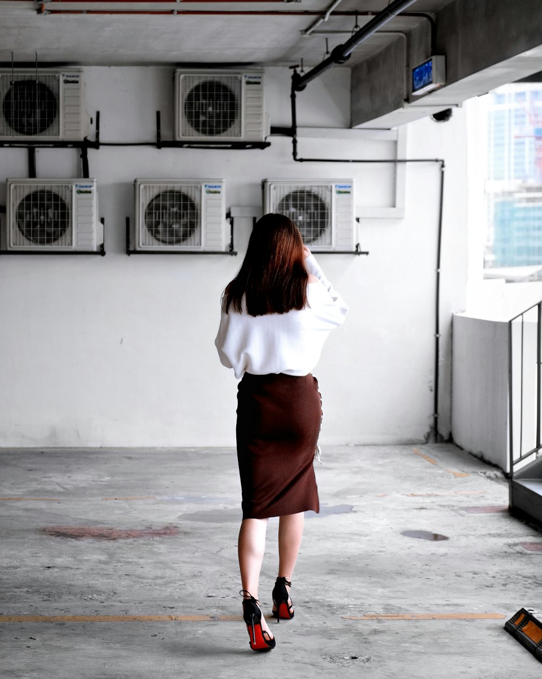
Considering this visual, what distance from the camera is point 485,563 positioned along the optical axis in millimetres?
3895

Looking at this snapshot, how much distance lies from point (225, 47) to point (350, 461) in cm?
322

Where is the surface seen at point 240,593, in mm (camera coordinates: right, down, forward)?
(-107, 900, 2928)

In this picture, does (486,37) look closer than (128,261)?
Yes

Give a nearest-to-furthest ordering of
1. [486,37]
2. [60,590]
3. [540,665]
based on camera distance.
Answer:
1. [540,665]
2. [60,590]
3. [486,37]

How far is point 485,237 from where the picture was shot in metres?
7.58

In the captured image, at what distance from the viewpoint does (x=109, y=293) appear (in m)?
6.77

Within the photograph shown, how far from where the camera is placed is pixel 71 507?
4930 mm

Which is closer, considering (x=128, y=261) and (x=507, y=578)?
(x=507, y=578)

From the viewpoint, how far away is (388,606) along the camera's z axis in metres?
3.31

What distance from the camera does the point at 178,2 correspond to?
4836 mm

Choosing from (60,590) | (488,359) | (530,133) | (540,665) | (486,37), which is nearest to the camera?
(540,665)

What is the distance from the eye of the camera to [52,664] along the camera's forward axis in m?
2.73

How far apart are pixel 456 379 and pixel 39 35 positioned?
4.15 metres

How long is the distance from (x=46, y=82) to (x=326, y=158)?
228 centimetres

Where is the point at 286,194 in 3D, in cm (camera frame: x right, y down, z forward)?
(12, -115, 655)

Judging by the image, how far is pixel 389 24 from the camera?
527 centimetres

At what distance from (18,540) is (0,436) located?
2.72 meters

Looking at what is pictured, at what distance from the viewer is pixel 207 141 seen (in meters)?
6.43

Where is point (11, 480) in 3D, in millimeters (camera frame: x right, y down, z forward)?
(-1776, 961, 5633)

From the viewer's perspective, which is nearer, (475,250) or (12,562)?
(12,562)

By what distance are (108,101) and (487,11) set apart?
342cm

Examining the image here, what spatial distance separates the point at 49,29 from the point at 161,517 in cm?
329
